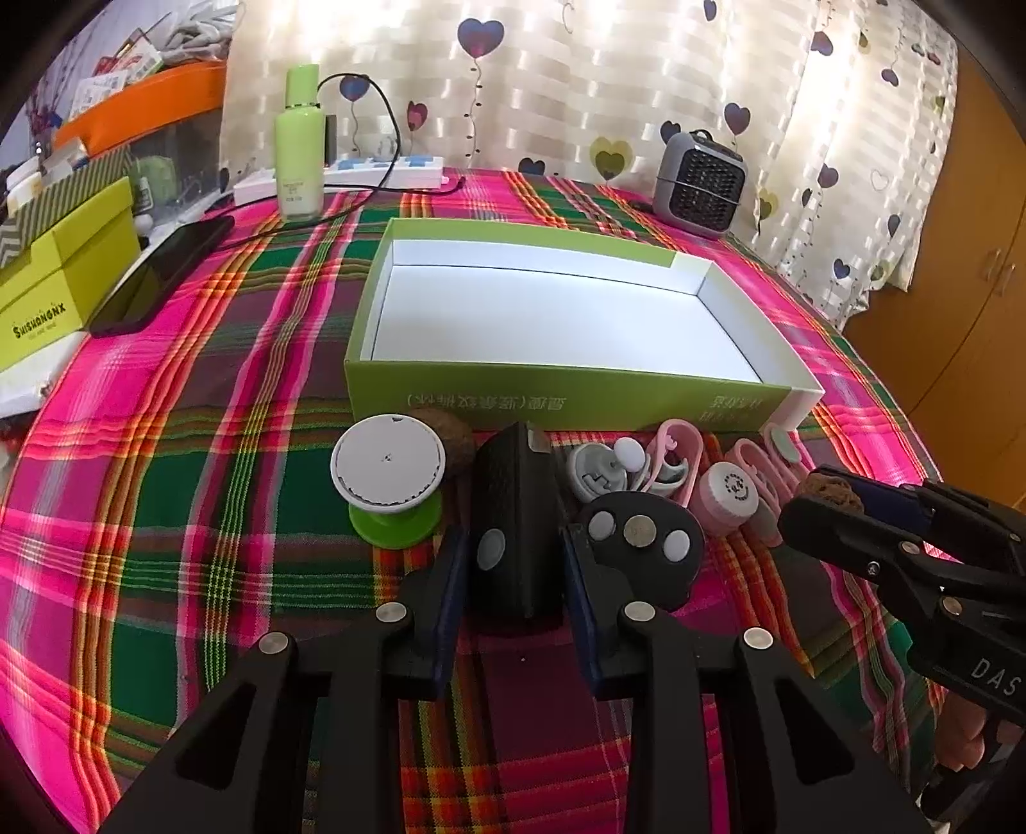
**Question:** which direction in depth does the pink round tin at pixel (728, 494) travel to get to the green bottle: farther from the camera or closer to it?
1) farther 2) closer
**Answer:** 1

**Question:** Horizontally, relative to the green bottle, is the pink round tin at pixel (728, 494) left or right in the picture?
1) left 2) right
**Answer:** 2

**Question:** The grey cap at pixel (593, 474) is fixed in place; which horizontal direction should the green bottle be shifted to reach it?
1) left 2) right
**Answer:** 2

**Question:** Seen from the wrist camera, is moving the black wedge-shaped case at pixel (513, 514) toward the pink round tin at pixel (728, 494) a move to the right or to the left?
1) right 2) left
**Answer:** 1

**Question:** In this image, would the grey cap at pixel (593, 474) be right or left of the white-and-green spool?
1) left 2) right
**Answer:** 2

**Question:** To reach the black wedge-shaped case at pixel (513, 514), which vertical direction in the picture must the green bottle travel?
1) up 2) down
**Answer:** 2

